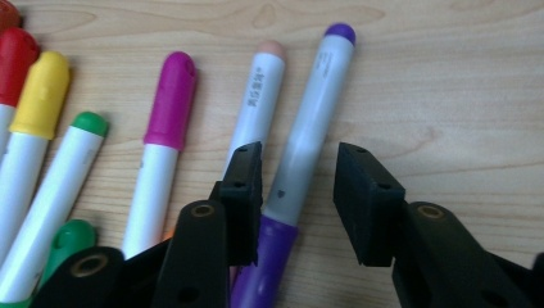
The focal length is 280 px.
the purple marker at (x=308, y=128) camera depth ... 11 centimeters.
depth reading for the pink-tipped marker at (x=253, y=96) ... 12 centimeters.
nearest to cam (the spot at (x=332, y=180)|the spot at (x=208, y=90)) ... The spot at (x=332, y=180).
